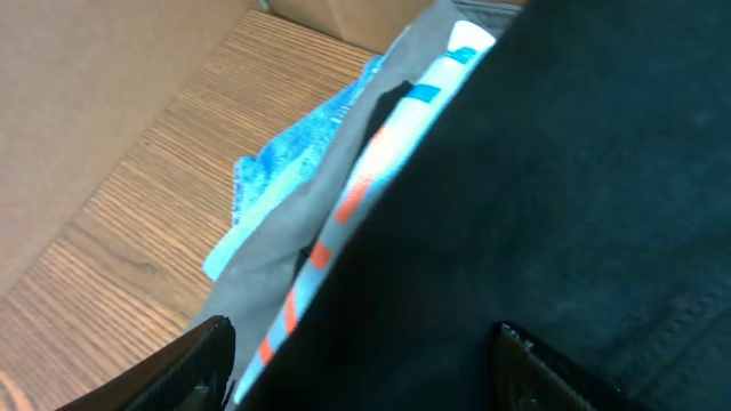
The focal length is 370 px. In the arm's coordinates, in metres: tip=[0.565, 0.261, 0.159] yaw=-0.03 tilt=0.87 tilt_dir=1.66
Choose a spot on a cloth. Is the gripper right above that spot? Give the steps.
Cloth: at (270, 175)
Spot straight below the gripper: (371, 341)
Gap right in the image ≈ -0.097 m
Gap up in the image ≈ 0.128 m
Image right, in the arm's axes = (cos(yaw), sin(yaw)) = (cos(-0.03), sin(-0.03)) = (1.000, -0.030)
Image up, in the arm's axes = (-sin(yaw), cos(yaw)) = (0.030, 1.000)
Move = gap right × image right + gap up × image up = -0.097 × (1.000, -0.030) + 0.128 × (0.030, 1.000) = (-0.093, 0.131) m
Goal = tip + move = (0.565, 0.261) + (-0.093, 0.131) = (0.472, 0.392) m
Length of the move = √((-0.093)² + 0.131²) = 0.161 m
Lined up (within 0.02 m)? 0.161 ≥ 0.02, so no
